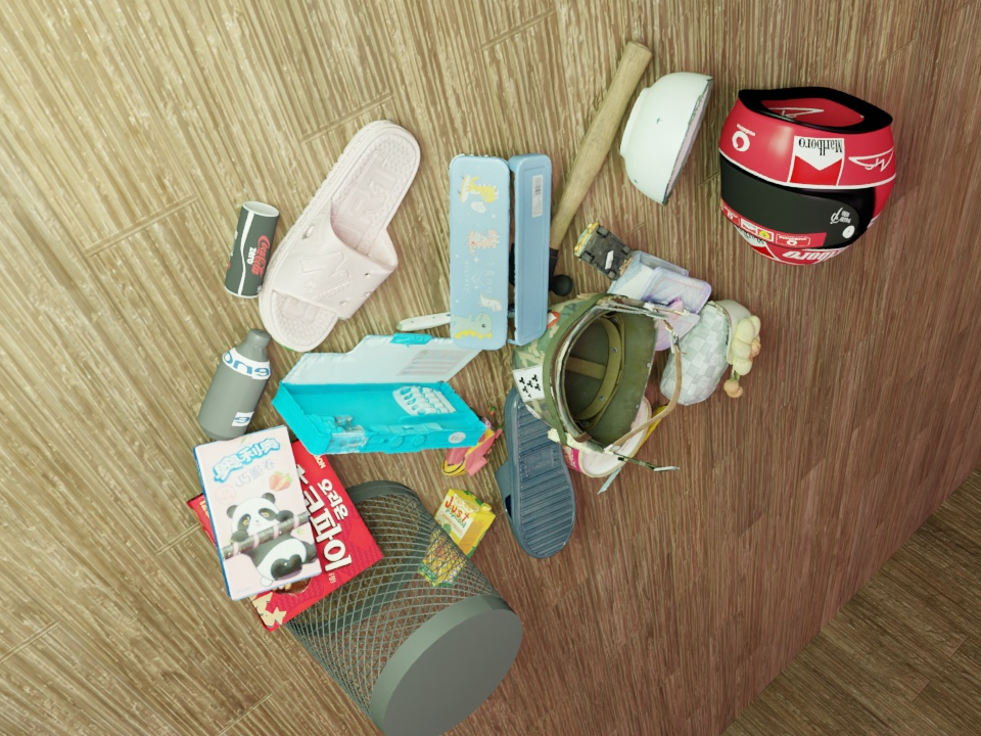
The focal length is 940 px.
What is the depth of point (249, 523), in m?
0.907
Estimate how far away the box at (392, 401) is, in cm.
99.7
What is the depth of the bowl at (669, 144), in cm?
108.2
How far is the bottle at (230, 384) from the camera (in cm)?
88.5
